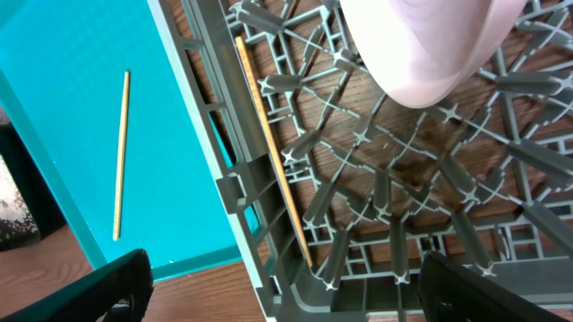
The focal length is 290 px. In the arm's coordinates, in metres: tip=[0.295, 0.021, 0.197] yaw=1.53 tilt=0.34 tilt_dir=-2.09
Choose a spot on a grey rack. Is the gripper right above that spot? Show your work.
Grey rack: at (351, 289)
Spot straight below the gripper: (346, 142)
Offset right in the image ≈ 0.017 m
Offset up in the image ≈ -0.145 m
Image right, in the arm's axes = (cos(yaw), sin(yaw)) = (cos(1.53), sin(1.53)) = (0.041, 0.999)
Image up, in the arm's axes = (-sin(yaw), cos(yaw)) = (-0.999, 0.041)
Move = offset right · image right + offset up · image up = 0.017 · (0.041, 0.999) + (-0.145) · (-0.999, 0.041) = (0.146, 0.011) m
New position = tip + move = (0.295, 0.021) + (0.146, 0.011) = (0.441, 0.032) m
Length of the move = √(0.146² + 0.011²) = 0.146 m
Lined up (within 0.02 m)? 0.146 ≥ 0.02, so no
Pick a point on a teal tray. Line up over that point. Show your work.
Teal tray: at (74, 41)
Spot straight below the gripper: (346, 142)
Offset right in the image ≈ -0.338 m
Offset up in the image ≈ 0.101 m
Image right, in the arm's axes = (cos(yaw), sin(yaw)) = (cos(1.53), sin(1.53)) = (0.041, 0.999)
Image up, in the arm's axes = (-sin(yaw), cos(yaw)) = (-0.999, 0.041)
Move = offset right · image right + offset up · image up = -0.338 · (0.041, 0.999) + 0.101 · (-0.999, 0.041) = (-0.115, -0.334) m
New position = tip + move = (0.295, 0.021) + (-0.115, -0.334) = (0.180, -0.313) m
Length of the move = √((-0.115)² + (-0.334)²) = 0.353 m
Already lined up (within 0.02 m)? 0.353 ≥ 0.02, so no
